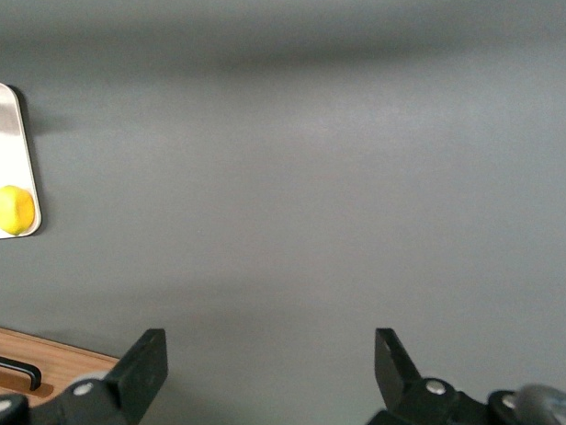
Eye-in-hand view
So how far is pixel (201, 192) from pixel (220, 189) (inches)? Straight line: 1.2 inches.
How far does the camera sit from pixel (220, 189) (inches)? That's 24.1 inches.
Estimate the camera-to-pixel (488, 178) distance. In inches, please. Around 23.5 inches.
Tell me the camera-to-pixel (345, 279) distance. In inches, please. Roughly 24.9 inches from the viewpoint.
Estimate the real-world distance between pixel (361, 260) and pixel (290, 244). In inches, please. Close to 4.9 inches.
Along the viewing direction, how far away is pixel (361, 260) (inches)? Around 24.6 inches.
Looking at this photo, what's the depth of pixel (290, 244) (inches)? Close to 24.6 inches.
